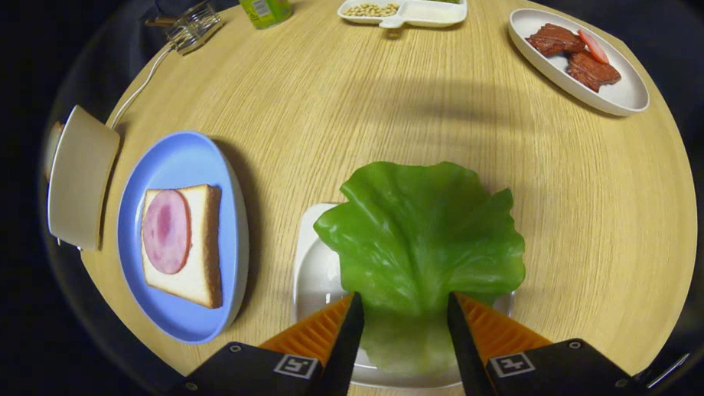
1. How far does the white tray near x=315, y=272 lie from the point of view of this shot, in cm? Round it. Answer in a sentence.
The camera sees the white tray near x=315, y=272 at a depth of 16 centimetres.
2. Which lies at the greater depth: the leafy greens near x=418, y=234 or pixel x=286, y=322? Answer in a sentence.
In terms of distance to the camera, between the leafy greens near x=418, y=234 and pixel x=286, y=322 the larger belongs to pixel x=286, y=322.
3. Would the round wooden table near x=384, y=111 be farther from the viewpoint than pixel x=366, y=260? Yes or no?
yes
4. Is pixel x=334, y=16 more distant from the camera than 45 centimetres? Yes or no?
no
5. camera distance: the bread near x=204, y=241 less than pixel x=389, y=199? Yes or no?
no
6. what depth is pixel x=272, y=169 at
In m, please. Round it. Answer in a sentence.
Looking through the camera, pixel x=272, y=169 is about 0.19 metres away.
